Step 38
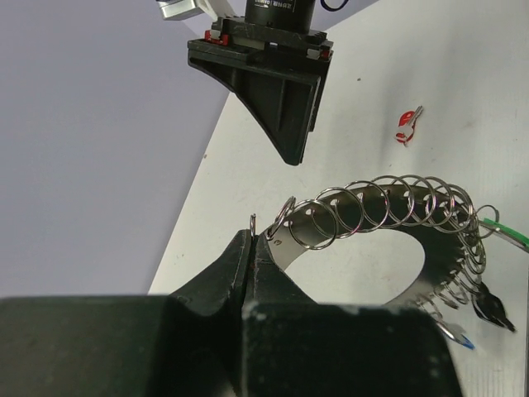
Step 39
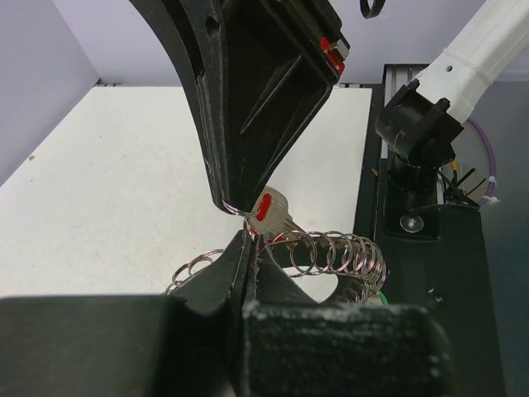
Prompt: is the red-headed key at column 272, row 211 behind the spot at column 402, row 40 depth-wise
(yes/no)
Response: no

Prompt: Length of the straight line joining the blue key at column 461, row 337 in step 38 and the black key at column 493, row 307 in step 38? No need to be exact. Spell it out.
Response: thirty-nine millimetres

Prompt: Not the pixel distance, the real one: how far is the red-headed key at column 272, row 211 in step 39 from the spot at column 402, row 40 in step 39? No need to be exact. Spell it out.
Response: six hundred thirteen millimetres

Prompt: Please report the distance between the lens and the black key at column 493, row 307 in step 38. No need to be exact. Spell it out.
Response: two hundred seventy-two millimetres

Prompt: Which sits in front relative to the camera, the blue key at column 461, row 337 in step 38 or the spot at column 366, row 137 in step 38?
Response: the blue key at column 461, row 337 in step 38

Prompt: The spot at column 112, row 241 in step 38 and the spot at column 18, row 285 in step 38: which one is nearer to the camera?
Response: the spot at column 18, row 285 in step 38

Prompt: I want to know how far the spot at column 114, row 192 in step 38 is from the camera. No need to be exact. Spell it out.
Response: seven hundred twenty-eight millimetres

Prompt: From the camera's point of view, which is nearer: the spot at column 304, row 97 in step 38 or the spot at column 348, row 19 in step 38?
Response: the spot at column 304, row 97 in step 38

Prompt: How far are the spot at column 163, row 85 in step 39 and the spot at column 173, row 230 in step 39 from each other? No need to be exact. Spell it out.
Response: five hundred twelve millimetres

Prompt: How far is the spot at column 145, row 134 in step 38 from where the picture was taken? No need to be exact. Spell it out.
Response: seven hundred eighty-two millimetres

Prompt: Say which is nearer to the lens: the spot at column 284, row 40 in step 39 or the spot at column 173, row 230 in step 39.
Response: the spot at column 284, row 40 in step 39

